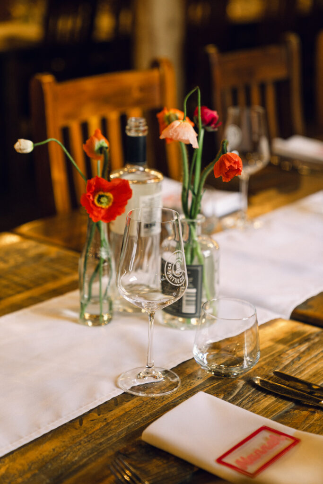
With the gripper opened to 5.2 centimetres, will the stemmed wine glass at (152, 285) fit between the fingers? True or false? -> false
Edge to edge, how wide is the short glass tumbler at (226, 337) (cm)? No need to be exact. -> 7 centimetres
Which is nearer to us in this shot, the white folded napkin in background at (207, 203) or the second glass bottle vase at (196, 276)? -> the second glass bottle vase
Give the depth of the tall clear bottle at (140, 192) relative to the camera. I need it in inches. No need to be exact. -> 47 inches
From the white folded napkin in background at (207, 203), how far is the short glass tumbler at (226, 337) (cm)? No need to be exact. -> 48 centimetres
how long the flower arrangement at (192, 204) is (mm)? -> 300 millimetres
